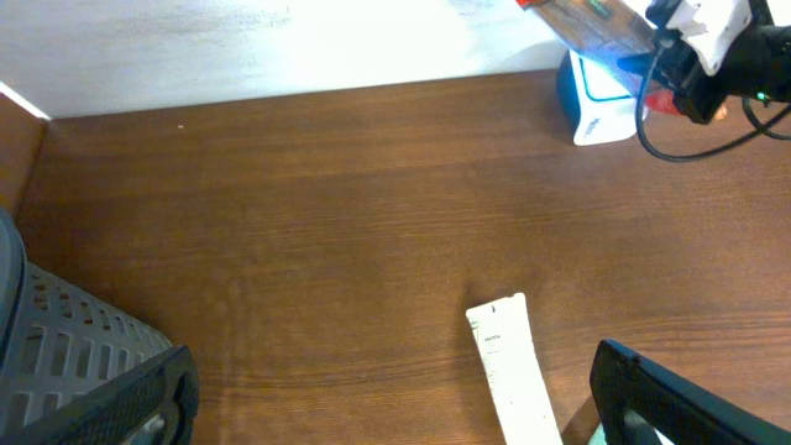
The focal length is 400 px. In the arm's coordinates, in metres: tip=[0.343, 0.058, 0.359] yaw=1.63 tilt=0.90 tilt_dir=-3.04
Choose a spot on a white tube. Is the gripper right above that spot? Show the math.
White tube: at (498, 319)
Spot straight below the gripper: (412, 401)
Gap right in the picture: about 0.096 m
Gap up in the picture: about 0.083 m
Picture right, in the arm's axes = (cos(yaw), sin(yaw)) = (cos(1.63), sin(1.63)) = (-0.059, 0.998)
Picture up, in the arm's axes = (-sin(yaw), cos(yaw)) = (-0.998, -0.059)
Move = gap right * picture right + gap up * picture up = 0.096 * (-0.059, 0.998) + 0.083 * (-0.998, -0.059) = (-0.088, 0.091) m
Goal = tip + move = (0.343, 0.058) + (-0.088, 0.091) = (0.255, 0.149) m
Distance to move = sqrt((-0.088)^2 + 0.091^2) = 0.127 m
Lined up (within 0.02 m)? 0.127 >= 0.02, so no
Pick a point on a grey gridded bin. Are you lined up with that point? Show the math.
Grey gridded bin: at (72, 341)
Spot straight below the gripper: (412, 401)
Gap right in the picture: about -0.234 m
Gap up in the picture: about 0.032 m
Picture right, in the arm's axes = (cos(yaw), sin(yaw)) = (cos(1.63), sin(1.63)) = (-0.059, 0.998)
Picture up, in the arm's axes = (-sin(yaw), cos(yaw)) = (-0.998, -0.059)
Move = gap right * picture right + gap up * picture up = -0.234 * (-0.059, 0.998) + 0.032 * (-0.998, -0.059) = (-0.018, -0.235) m
Goal = tip + move = (0.343, 0.058) + (-0.018, -0.235) = (0.325, -0.177) m
Distance to move = sqrt((-0.018)^2 + (-0.235)^2) = 0.236 m
Lined up (within 0.02 m)? 0.236 >= 0.02, so no
